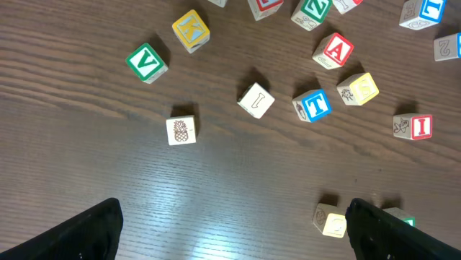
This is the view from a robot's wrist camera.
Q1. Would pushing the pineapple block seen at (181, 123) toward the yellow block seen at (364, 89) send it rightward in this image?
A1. yes

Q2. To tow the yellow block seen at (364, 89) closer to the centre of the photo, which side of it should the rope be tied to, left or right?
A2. left

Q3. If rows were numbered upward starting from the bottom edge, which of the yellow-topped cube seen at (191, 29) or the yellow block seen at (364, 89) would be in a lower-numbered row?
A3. the yellow block

